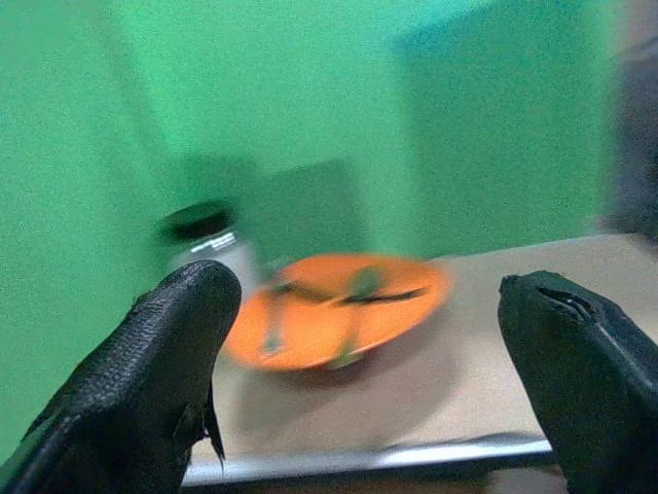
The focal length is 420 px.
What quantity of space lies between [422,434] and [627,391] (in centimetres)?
31.6

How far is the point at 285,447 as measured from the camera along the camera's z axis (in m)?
0.362

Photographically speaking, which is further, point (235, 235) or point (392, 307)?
point (235, 235)

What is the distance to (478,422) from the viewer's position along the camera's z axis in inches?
13.56

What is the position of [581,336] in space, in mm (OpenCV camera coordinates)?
(43, 15, 70)

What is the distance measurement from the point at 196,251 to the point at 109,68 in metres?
0.251

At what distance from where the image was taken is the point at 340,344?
14.85 inches

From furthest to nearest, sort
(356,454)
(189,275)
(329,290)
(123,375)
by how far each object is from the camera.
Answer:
(329,290), (356,454), (189,275), (123,375)

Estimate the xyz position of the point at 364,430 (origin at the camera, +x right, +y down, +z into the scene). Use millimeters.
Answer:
(30, 159, 361)

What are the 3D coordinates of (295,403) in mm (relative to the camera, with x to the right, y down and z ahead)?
(-33, 152, 406)

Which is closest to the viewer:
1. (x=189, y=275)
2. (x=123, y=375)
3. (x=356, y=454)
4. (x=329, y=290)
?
(x=123, y=375)

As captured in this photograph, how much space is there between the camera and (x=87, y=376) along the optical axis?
0.201 feet

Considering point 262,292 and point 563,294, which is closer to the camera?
point 563,294

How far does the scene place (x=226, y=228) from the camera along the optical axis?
0.548 metres

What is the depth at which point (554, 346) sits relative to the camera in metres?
0.078

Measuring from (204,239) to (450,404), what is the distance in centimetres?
34.3

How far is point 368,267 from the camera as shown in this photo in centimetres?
49.9

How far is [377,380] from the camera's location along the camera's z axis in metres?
0.410

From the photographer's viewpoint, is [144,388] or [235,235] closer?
[144,388]

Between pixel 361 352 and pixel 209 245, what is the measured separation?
26.6cm

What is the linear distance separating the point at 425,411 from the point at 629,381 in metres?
0.331

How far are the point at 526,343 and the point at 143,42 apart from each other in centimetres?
59.3

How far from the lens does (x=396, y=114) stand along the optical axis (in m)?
0.531
